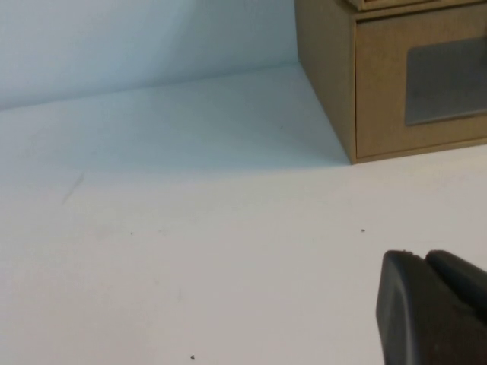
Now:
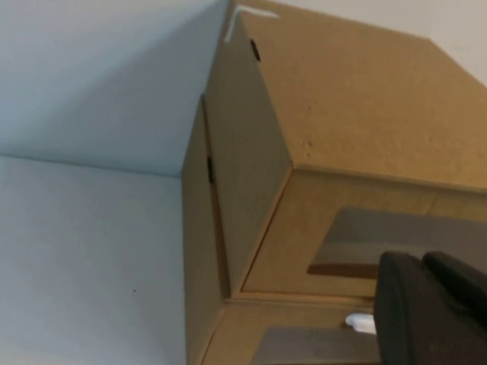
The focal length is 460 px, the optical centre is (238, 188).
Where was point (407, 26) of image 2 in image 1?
out of view
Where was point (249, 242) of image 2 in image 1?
out of view
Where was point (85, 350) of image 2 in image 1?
[251, 155]
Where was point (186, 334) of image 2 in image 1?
[338, 129]
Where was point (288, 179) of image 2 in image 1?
out of view
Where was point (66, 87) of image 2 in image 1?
out of view
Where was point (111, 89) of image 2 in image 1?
out of view
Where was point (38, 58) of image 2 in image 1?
out of view
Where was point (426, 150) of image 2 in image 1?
out of view
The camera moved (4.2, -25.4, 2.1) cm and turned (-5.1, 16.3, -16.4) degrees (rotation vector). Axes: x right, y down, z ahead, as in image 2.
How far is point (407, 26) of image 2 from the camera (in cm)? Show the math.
Same point in image 1: out of view, so can't triangulate
Depth by eye ≈ 58.5 cm
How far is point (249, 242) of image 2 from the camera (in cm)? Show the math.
Same point in image 1: out of view, so can't triangulate
Depth by eye ≈ 34.4 cm
